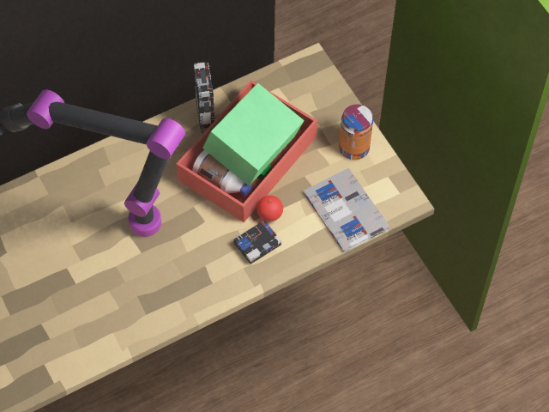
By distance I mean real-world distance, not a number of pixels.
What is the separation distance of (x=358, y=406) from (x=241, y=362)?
1.211 ft

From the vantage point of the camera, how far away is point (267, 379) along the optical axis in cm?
432.5

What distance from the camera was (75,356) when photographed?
3.342m

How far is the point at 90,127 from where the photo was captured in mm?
3166

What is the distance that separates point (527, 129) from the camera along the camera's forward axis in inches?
136.17

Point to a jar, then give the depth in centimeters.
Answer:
(355, 132), 350.1 centimeters

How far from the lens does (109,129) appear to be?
314.4 cm

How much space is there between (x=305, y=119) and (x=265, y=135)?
0.163 meters

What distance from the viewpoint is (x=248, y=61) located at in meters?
4.165

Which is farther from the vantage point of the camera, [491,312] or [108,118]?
[491,312]

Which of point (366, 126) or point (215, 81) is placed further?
point (215, 81)

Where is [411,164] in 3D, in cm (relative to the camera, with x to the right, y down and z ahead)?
(39.4, -12.0, 425.3)

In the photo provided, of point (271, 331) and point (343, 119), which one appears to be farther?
point (271, 331)

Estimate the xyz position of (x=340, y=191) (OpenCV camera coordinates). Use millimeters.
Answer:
(160, -34, 3552)

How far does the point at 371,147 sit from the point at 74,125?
802 mm

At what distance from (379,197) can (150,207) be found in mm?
562

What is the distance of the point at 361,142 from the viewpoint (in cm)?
353.5

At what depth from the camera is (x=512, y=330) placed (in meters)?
4.414
